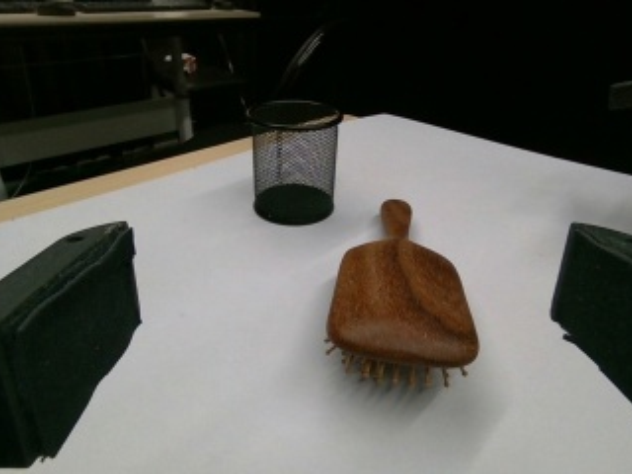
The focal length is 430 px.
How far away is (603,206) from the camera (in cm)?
47.5

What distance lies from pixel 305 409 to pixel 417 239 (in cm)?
21.4

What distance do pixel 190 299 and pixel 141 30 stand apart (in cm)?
97.6

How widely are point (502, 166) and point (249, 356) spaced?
45.3 cm

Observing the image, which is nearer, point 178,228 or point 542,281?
point 542,281

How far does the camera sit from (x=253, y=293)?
32.7cm

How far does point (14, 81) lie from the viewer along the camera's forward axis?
5.186ft

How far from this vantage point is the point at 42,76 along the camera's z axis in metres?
1.621

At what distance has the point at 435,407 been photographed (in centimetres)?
24.5

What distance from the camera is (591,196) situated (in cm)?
49.8

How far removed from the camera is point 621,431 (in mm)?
235

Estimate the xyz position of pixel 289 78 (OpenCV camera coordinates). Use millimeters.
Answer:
(-57, -343, 924)

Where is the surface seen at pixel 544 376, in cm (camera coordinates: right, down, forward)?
(14.4, 8.8, 26.7)

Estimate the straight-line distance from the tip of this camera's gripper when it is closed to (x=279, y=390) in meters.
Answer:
0.168

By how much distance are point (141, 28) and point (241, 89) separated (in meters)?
1.301

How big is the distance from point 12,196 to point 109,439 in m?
1.962

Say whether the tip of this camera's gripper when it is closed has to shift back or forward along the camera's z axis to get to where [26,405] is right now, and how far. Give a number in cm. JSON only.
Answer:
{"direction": "back", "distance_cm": 5.0}

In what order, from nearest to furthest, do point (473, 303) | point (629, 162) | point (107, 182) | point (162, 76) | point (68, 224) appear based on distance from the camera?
1. point (473, 303)
2. point (68, 224)
3. point (107, 182)
4. point (629, 162)
5. point (162, 76)

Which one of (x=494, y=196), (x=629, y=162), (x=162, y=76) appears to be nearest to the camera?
(x=494, y=196)

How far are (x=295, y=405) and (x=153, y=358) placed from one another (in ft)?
0.315

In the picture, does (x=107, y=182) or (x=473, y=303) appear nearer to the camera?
(x=473, y=303)

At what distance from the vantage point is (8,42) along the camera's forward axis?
35.15 inches

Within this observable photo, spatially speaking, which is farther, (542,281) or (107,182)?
(107,182)

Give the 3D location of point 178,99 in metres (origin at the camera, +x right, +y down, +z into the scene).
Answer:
(-0.585, -0.585, 1.827)

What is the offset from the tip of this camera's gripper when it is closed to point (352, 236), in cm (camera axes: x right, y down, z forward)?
(2.4, -0.3, 29.5)

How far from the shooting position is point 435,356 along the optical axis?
0.721 ft

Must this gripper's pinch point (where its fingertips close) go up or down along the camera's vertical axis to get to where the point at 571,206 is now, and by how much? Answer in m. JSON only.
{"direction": "up", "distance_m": 0.036}
